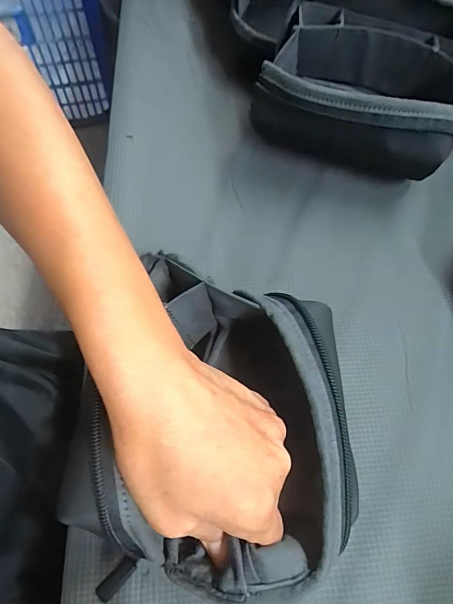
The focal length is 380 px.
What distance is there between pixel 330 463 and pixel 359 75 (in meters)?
0.320

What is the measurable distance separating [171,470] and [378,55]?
355 millimetres

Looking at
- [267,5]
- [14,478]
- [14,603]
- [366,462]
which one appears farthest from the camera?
[267,5]

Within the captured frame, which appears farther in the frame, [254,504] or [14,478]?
[14,478]

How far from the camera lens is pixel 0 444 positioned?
1.142 ft

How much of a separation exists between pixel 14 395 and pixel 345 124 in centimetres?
37.7

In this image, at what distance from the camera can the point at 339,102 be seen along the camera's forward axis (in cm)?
29.5

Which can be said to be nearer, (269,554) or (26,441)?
(269,554)

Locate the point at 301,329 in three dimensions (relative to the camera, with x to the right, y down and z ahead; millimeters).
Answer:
(38, 15, 194)

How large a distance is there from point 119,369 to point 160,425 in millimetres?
28

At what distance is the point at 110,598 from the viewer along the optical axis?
0.205 metres

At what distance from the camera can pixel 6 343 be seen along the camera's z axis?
39.7cm

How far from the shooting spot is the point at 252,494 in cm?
14.9

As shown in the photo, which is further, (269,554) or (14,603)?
(14,603)

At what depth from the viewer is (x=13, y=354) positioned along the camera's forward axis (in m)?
0.390

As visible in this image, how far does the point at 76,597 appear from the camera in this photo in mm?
207

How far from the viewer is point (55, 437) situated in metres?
0.344

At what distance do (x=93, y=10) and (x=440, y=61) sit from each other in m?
1.883

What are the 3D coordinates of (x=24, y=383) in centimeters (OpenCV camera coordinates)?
(-19.9, 8.2, 37.2)

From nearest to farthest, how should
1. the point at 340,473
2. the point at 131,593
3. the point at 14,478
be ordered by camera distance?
the point at 340,473 → the point at 131,593 → the point at 14,478

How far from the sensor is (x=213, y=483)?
14.6 cm

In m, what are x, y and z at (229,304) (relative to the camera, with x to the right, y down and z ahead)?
(0.001, 0.002, 0.226)

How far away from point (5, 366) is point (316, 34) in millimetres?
409
